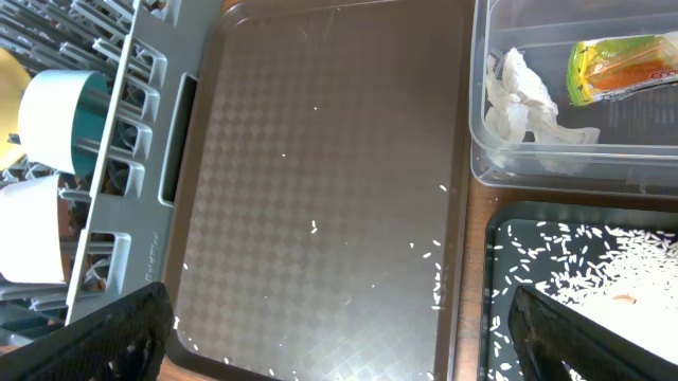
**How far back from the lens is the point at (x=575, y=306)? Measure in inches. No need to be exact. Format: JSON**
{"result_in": 10}

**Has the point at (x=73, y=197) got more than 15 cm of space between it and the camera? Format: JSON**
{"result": true}

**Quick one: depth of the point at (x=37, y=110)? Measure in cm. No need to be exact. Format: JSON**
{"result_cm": 32}

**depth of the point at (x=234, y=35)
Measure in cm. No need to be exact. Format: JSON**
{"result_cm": 41}

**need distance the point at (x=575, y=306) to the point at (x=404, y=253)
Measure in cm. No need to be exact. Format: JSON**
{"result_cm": 13}

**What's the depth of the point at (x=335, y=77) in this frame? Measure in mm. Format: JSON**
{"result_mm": 351}

